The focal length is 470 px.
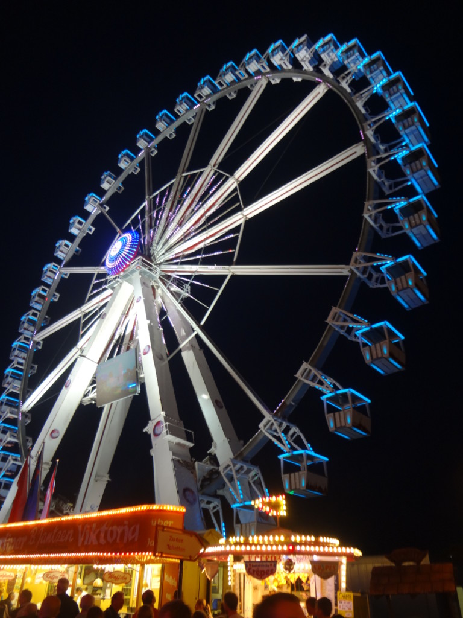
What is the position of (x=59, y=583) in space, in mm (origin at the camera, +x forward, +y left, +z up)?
(6988, 2534, -4057)

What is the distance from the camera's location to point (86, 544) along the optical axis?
10.5 metres

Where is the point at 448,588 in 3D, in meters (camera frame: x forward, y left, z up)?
(11.23, -5.16, -6.64)

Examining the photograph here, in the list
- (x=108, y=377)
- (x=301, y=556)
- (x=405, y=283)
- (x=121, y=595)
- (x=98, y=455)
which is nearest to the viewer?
(x=121, y=595)

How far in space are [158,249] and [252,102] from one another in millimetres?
6370

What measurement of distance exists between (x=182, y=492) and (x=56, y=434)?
273 inches

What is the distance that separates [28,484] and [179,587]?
8.13m

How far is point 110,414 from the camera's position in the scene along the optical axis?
60.5ft

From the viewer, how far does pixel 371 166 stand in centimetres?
1408

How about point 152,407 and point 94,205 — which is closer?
point 152,407

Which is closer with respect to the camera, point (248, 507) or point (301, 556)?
point (301, 556)

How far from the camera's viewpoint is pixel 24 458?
20.5 meters

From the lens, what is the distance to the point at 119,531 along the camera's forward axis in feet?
32.2

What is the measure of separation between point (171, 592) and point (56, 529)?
385 cm

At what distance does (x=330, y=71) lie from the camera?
49.7ft

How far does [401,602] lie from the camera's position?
1357 centimetres

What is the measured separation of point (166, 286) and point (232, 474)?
7498 mm

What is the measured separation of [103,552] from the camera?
991 centimetres

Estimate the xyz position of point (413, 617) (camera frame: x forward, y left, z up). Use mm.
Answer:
(13016, -5001, -8484)

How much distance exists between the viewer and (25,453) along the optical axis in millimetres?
20703

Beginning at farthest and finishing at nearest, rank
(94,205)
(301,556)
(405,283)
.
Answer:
(94,205) > (405,283) > (301,556)

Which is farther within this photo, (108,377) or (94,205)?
(94,205)

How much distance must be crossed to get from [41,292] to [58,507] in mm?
13271
